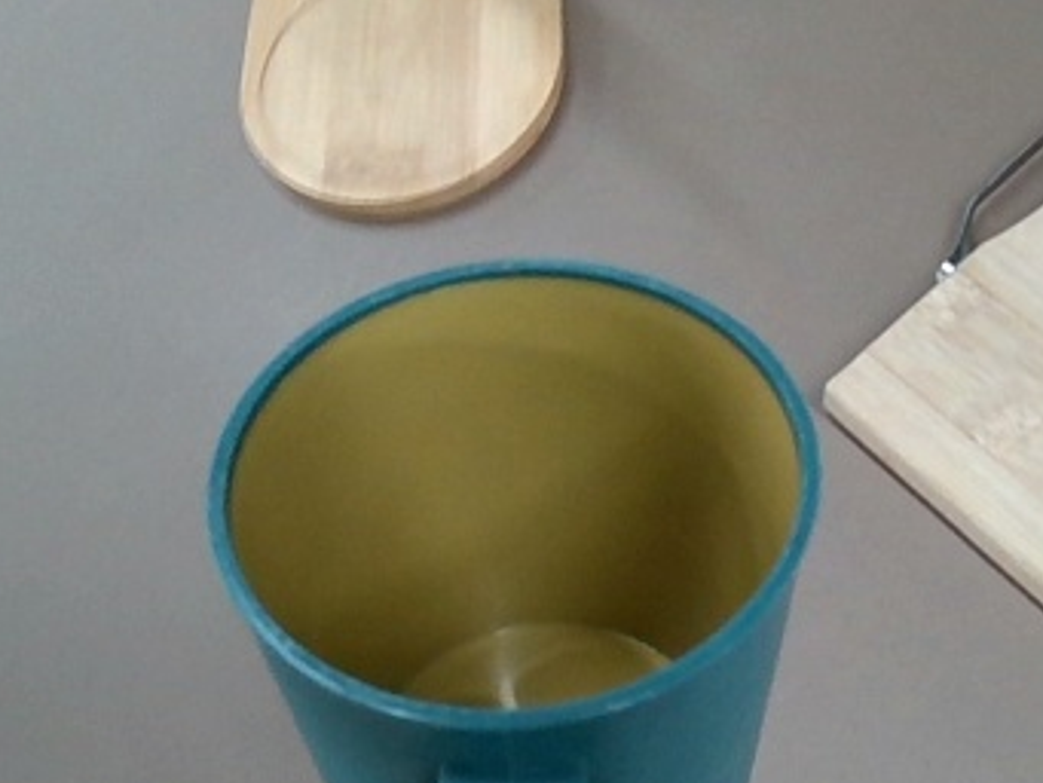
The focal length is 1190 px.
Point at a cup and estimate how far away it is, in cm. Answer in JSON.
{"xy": [515, 493], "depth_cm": 21.4}
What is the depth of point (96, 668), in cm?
42.3
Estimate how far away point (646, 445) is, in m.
0.199
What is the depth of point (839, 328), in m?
0.431
